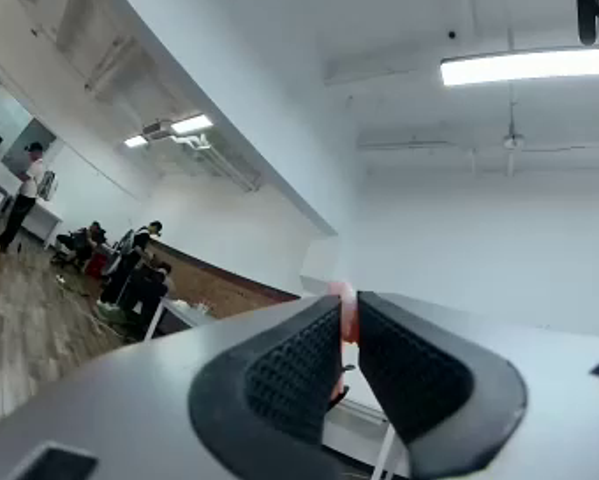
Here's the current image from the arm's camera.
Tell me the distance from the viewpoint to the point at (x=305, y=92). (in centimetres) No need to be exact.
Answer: Somewhere near 215 cm.
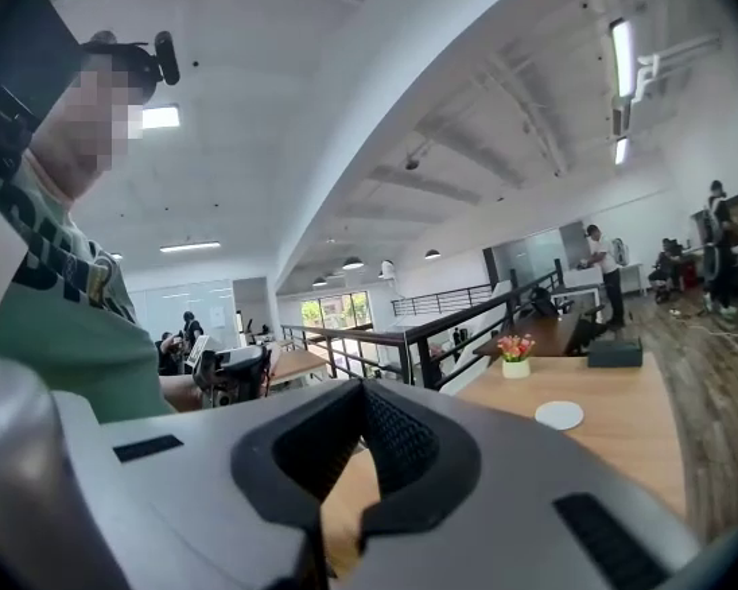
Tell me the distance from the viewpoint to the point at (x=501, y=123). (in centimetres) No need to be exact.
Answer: Somewhere near 232 cm.
